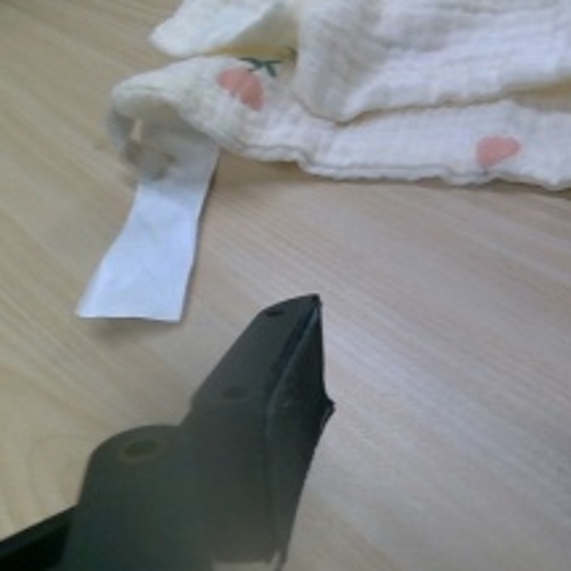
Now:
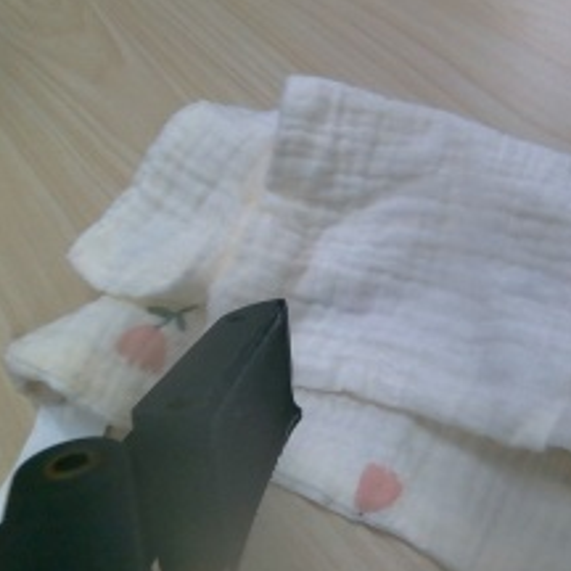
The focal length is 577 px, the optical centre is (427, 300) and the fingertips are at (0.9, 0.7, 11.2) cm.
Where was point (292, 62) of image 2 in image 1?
out of view
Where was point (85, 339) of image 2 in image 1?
[188, 71]
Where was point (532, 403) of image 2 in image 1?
out of view
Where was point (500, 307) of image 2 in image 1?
out of view
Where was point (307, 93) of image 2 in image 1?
out of view
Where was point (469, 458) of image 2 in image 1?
out of view
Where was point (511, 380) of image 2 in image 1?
out of view
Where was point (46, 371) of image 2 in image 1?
[157, 88]
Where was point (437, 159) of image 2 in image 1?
out of view
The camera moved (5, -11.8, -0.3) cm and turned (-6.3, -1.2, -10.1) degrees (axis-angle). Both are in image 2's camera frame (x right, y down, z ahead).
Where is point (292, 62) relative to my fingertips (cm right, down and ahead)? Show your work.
Match in image 1: out of view, so can't triangulate
Depth ≈ 28.8 cm
Right of the camera = (x - centre x) * depth / focal length = (292 - 427) * 28.8 / 577 = -6.7 cm
Down from the camera = (y - centre y) * depth / focal length = (62 - 300) * 28.8 / 577 = -11.9 cm
From the fingertips = (right, down, depth) - fingertips = (-6.7, -11.9, 28.8) - (0.9, 0.7, 11.2) = (-7.6, -12.6, 17.6) cm
Between the fingers? no
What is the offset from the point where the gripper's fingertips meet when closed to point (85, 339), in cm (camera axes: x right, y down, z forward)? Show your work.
Match in image 1: (188, 71)
Lens distortion: small
Corrected for the turn = (188, 71) rotated by (6.3, 1.2, 10.1) degrees = (241, -44)
Shift in y = -44 - 339 = -383 px
Pixels from centre = -44 - 300 = -344 px
Depth = (focal length * move down - pixels from centre * move ahead) / shift = (577 * (-11.8) - (-344) * (-0.3)) / (-383) = (-6808.6 - 103.2) / (-383) = -6911.8 / (-383) = 18.0 cm
Right of the camera = (x - centre x) * depth / focal length = (85 - 427) * 18.0 / 577 = -10.7 cm
Down from the camera = (y - centre y) * depth / focal length = (339 - 300) * 18.0 / 577 = 1.2 cm
From the fingertips = (right, down, depth) - fingertips = (-10.7, 1.2, 18.0) - (0.9, 0.7, 11.2) = (-11.6, 0.5, 6.8) cm
Between the fingers? no
